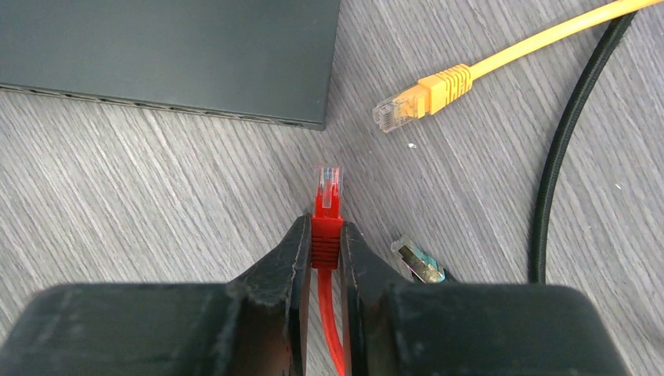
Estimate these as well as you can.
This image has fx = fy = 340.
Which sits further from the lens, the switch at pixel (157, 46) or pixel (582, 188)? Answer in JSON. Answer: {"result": "pixel (582, 188)"}
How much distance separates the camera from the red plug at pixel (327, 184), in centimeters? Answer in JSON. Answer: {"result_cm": 13.3}
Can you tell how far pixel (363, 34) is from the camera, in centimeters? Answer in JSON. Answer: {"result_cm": 14.7}
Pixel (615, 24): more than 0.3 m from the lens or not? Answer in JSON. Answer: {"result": false}
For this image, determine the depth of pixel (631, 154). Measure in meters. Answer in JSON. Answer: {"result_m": 0.150}
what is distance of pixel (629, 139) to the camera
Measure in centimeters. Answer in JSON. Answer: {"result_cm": 15.0}
